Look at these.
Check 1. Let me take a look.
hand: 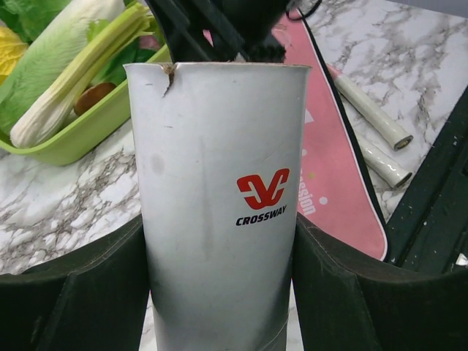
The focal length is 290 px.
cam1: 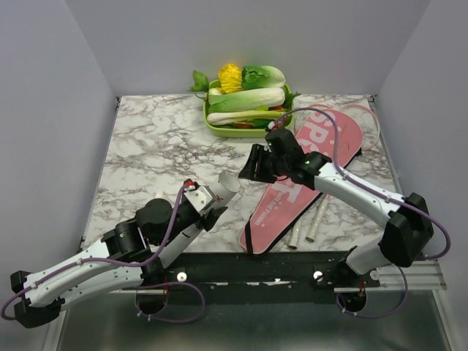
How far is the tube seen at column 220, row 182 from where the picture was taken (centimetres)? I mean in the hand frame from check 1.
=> Approximately 8.6 cm.
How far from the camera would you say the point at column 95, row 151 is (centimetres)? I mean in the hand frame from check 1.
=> The camera is 51.2 cm from the point at column 95, row 151.
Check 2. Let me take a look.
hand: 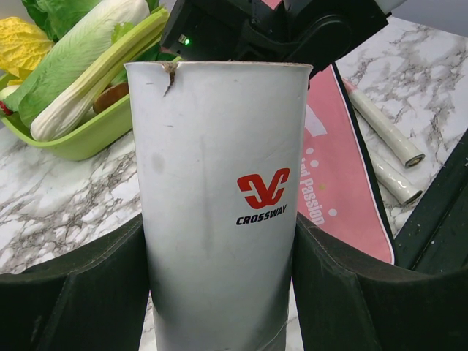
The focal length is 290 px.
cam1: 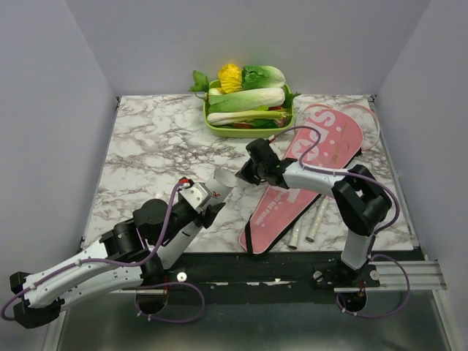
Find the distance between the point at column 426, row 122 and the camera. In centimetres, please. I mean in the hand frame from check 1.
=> Roughly 44.2 cm.
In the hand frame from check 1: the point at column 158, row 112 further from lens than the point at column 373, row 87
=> No.
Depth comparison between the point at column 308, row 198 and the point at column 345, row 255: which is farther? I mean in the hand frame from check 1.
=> The point at column 308, row 198, by depth.
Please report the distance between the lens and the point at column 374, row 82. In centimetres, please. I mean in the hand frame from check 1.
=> The depth is 49.8 cm.
